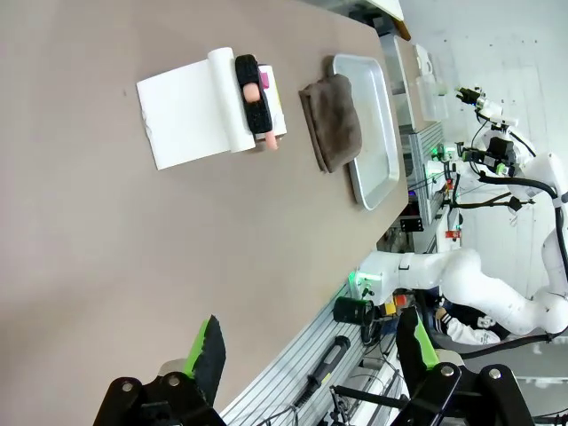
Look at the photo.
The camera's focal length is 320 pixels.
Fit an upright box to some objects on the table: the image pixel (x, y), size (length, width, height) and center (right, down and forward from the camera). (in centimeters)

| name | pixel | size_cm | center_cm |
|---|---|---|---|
| white notebook | [193, 111] | [10.5, 5.8, 9.4] | [-9.9, -10.7, 31.6] |

